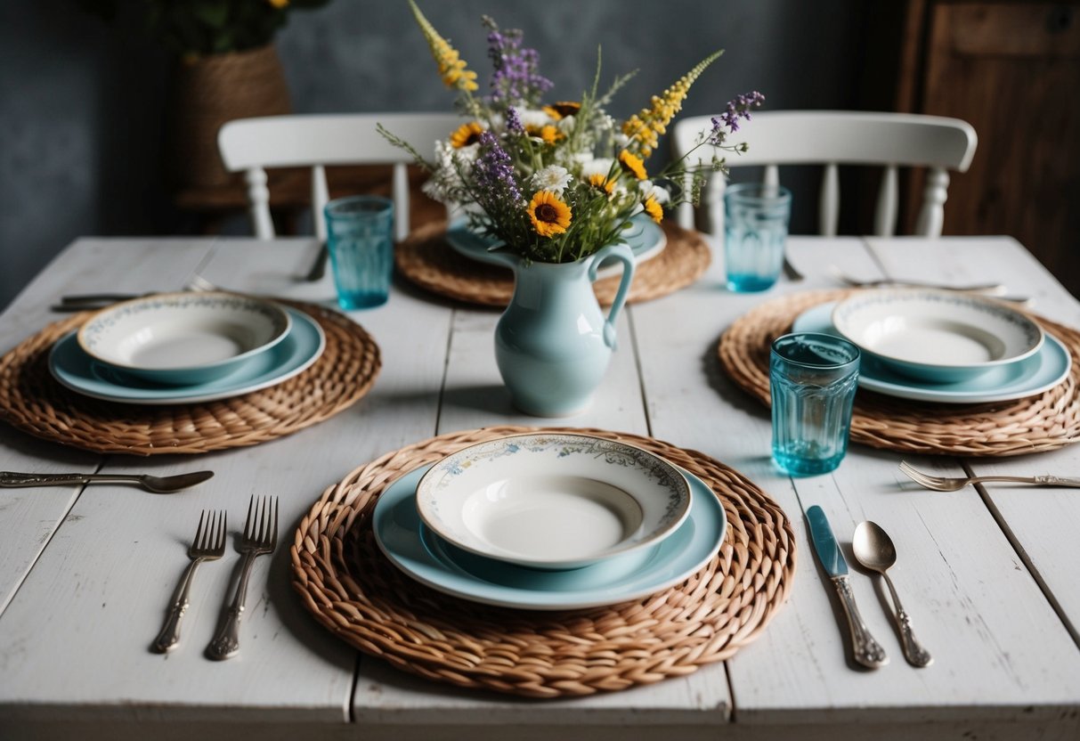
Compare the depth of the blue ceramic dinner plate at (544, 582) and the silver fork at (918, 283). Which is farther?
the silver fork

Is the silver fork at (918, 283) or the light blue ceramic pitcher at (556, 330) the larger object?
the silver fork

Estimate the actual length of the blue ceramic dinner plate at (544, 582).
roughly 0.25 metres

Check the length of the floral rim bowl at (552, 498).
roughly 0.22 metres

Given the round woven placemat at (528, 634) and the light blue ceramic pitcher at (556, 330), return the one closer to the camera.
the round woven placemat

